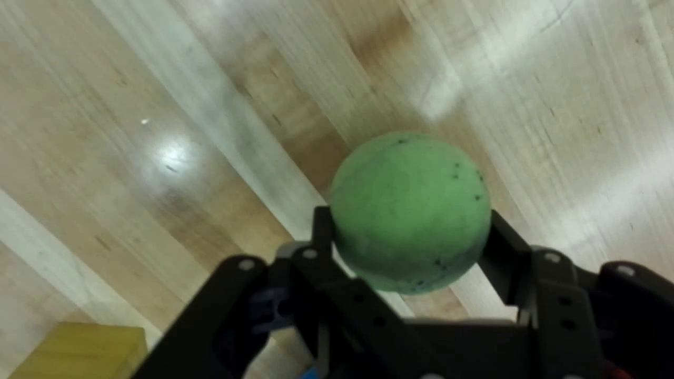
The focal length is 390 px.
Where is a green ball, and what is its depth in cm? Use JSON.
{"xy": [410, 207], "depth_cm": 13.7}
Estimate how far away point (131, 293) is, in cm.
22.7
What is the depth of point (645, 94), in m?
0.18
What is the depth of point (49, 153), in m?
0.20
